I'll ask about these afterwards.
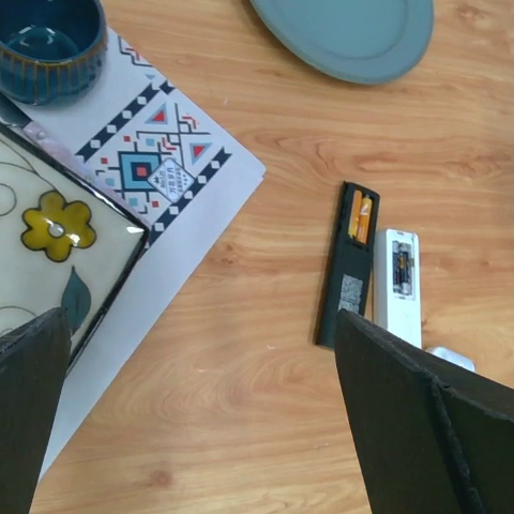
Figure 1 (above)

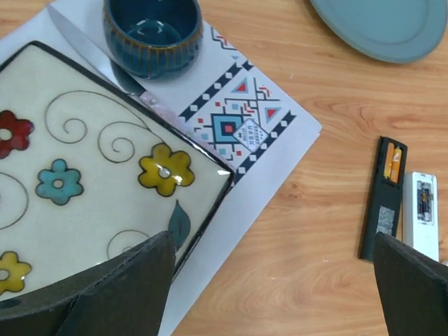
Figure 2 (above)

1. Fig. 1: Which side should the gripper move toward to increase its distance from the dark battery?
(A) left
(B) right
(A) left
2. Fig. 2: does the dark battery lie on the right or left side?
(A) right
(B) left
(A) right
